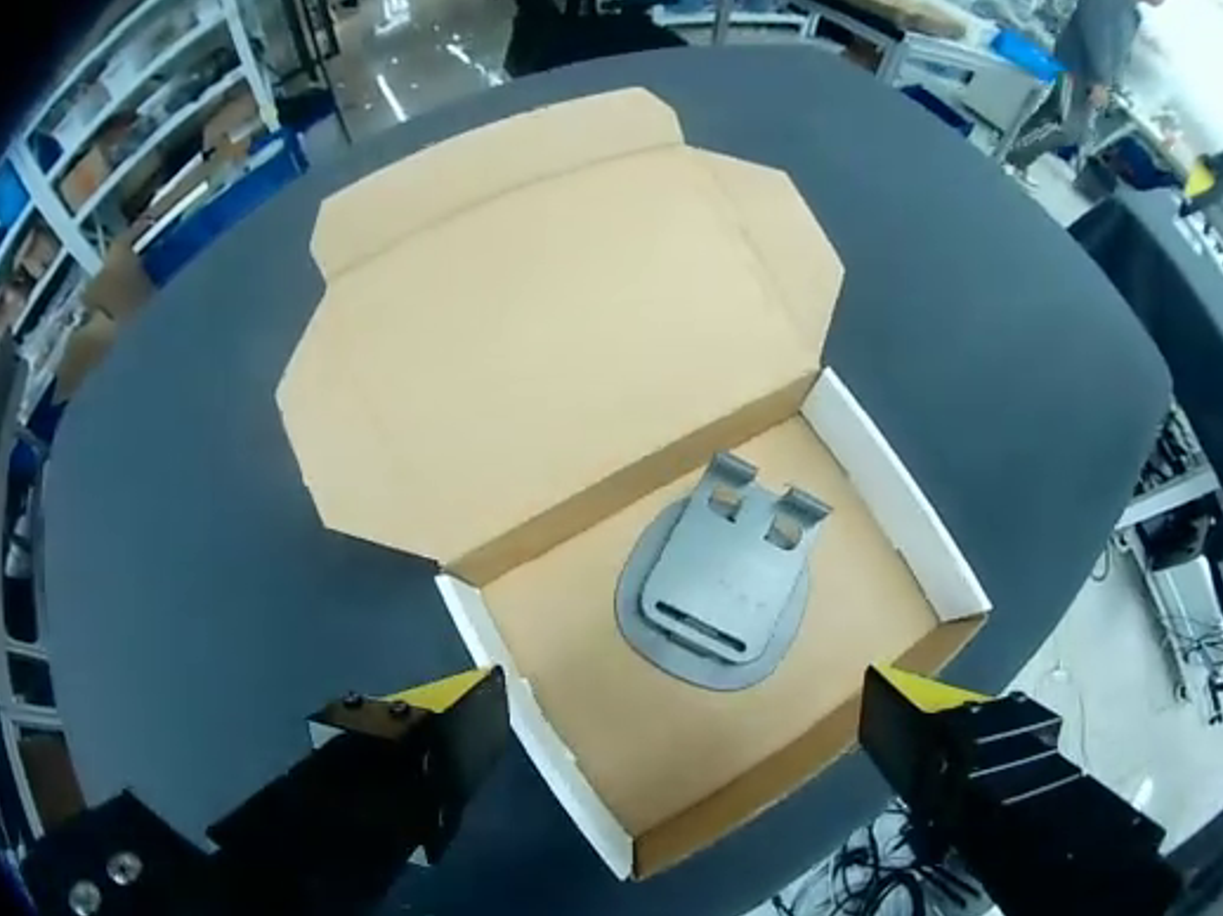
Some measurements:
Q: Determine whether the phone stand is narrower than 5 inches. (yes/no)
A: yes
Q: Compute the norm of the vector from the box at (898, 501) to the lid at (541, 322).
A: about 7.4 inches
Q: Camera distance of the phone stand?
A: about 8.7 inches
